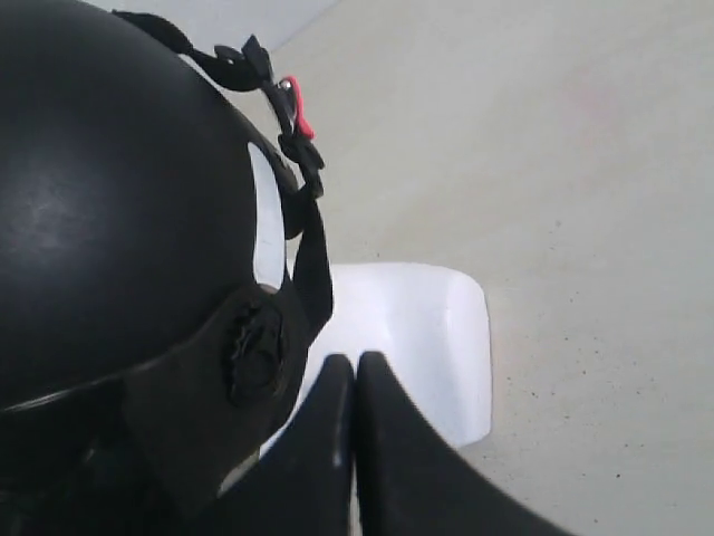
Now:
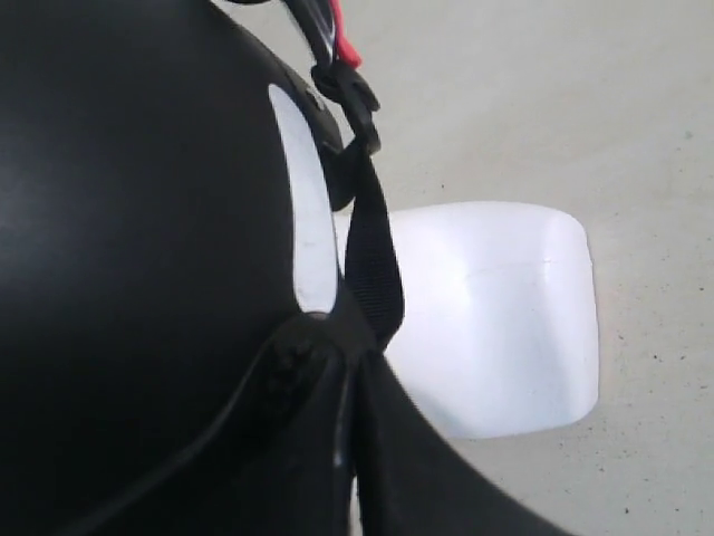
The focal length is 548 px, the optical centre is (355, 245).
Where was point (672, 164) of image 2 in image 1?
[546, 243]
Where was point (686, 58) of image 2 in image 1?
[558, 166]
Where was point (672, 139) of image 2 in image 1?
[547, 224]
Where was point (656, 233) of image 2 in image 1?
[535, 296]
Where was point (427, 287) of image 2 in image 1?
[355, 324]
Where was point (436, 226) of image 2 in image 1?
[366, 277]
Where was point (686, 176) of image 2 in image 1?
[556, 253]
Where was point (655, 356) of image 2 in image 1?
[533, 393]
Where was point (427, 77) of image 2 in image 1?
[370, 166]
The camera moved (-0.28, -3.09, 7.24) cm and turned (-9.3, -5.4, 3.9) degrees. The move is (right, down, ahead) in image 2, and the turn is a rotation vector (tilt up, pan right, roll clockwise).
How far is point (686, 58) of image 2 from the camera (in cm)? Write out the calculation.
In image 1: (558, 166)
Lens distortion: small
With the camera's turn undone = (558, 166) rotated by (9.3, 5.4, -3.9) degrees = (619, 50)
Parallax in x = 619 − 686 = -67 px
Pixels from centre = 619 − 355 = 264 px
Depth = (focal length × move right − pixels from centre × move ahead) ÷ parallax = (548 × (-0.28) − 264 × 7.24) ÷ (-67) = (-153.44 − 1911.36) ÷ (-67) = -2064.8 ÷ (-67) = 30.8 cm
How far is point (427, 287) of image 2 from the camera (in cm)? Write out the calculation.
In image 1: (355, 324)
Lens distortion: small
With the camera's turn undone = (355, 324) rotated by (9.3, 5.4, -3.9) degrees = (409, 233)
Parallax in y = 233 − 287 = -54 px
Pixels from centre = 233 − 245 = -12 px
Depth = (focal length × move down − pixels from centre × move ahead) ÷ parallax = (548 × (-3.09) − (-12) × 7.24) ÷ (-54) = (-1693.32 − (-86.88)) ÷ (-54) = -1606.44 ÷ (-54) = 29.7 cm
